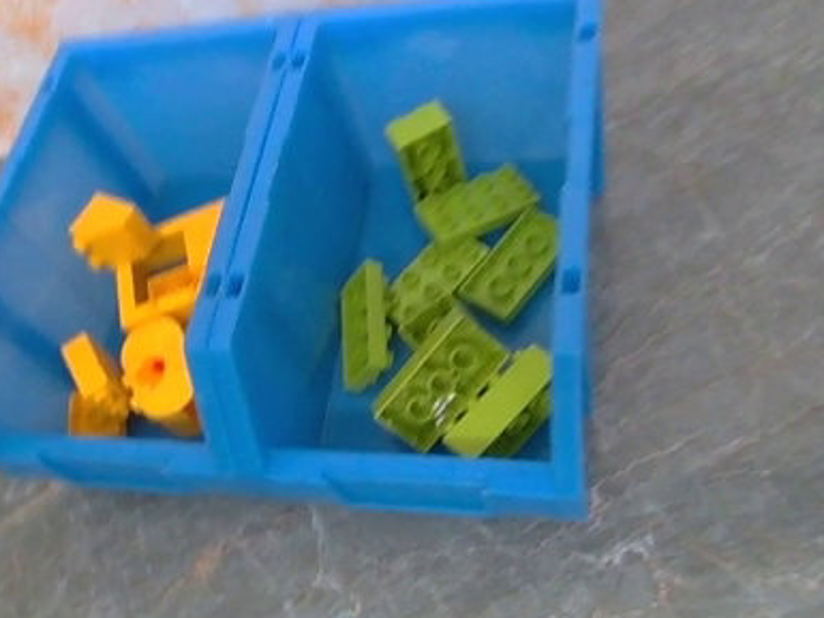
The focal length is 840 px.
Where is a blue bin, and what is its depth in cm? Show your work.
Location: (155, 120)
Endpoints: (67, 479), (131, 36)
Size in the image = sqrt((131 - 67)**2 + (479 - 36)**2) = 448 px
Actual size ~ 24.6 cm
Distance = focal length * actual size / size in the image = 840 * 24.6 / 448 = 46.1 cm
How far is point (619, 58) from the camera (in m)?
0.515
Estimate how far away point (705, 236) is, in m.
0.440
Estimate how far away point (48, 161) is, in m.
0.461
